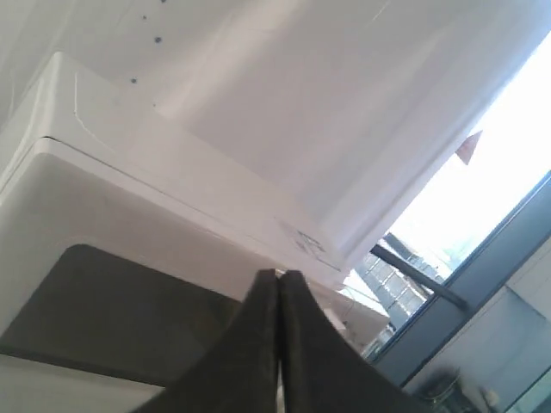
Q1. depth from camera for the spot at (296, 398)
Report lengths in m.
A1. 0.064 m

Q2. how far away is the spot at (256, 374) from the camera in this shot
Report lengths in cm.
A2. 6.9 cm

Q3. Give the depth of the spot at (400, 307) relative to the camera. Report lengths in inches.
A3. 124.2 in

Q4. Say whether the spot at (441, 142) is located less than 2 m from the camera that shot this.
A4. yes

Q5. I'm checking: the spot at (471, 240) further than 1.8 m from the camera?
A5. yes

